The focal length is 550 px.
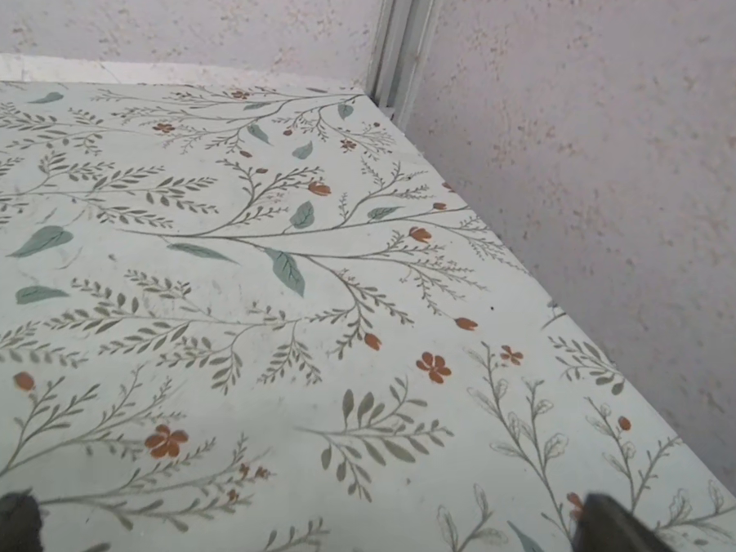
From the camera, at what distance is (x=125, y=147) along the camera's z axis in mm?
354

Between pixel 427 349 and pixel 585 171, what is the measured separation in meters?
0.185

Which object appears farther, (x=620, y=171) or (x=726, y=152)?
(x=620, y=171)

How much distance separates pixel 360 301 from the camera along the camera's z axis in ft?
0.977

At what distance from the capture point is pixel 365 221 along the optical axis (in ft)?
1.163

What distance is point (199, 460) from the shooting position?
21.0 cm

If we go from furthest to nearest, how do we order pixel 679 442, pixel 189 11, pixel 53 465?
pixel 189 11, pixel 679 442, pixel 53 465

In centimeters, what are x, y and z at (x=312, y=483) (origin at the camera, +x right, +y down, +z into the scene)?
(-2.2, 7.3, 21.6)

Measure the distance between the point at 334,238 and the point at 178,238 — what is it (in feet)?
0.304

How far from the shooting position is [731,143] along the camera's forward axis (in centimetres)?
30.2

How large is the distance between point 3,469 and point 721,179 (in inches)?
14.04

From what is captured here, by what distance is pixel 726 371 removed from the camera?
1.060 feet

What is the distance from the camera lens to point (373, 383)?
0.259m

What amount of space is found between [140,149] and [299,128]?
12.8 centimetres

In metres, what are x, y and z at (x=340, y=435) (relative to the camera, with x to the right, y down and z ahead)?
(-0.013, 0.061, 0.234)

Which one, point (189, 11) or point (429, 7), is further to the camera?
point (429, 7)

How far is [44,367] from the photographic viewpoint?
22.0cm

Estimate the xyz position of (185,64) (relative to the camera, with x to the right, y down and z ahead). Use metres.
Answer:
(-0.170, -0.185, 0.478)

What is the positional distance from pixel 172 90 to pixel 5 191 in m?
0.178

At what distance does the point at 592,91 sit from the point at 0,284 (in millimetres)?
367

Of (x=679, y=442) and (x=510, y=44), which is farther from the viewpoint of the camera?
(x=510, y=44)

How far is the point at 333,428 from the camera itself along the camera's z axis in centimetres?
23.6

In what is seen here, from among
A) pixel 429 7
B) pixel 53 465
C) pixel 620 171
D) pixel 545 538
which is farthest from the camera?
pixel 429 7
